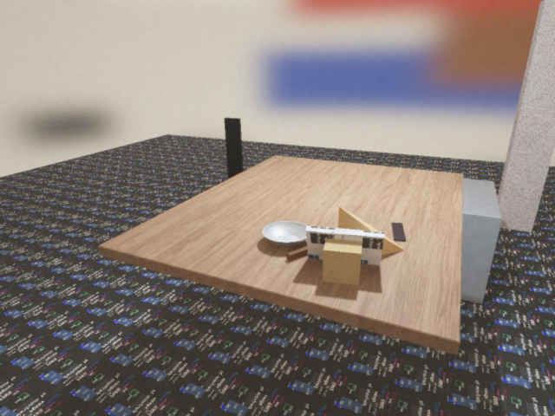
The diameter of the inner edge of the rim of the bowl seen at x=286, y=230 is 120 millimetres.
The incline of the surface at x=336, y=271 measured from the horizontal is 90 degrees.
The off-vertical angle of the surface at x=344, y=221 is 0 degrees.
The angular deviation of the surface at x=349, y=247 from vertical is 90 degrees.
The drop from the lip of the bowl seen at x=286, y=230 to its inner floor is 27 millimetres.
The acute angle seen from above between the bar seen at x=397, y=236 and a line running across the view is 77 degrees.
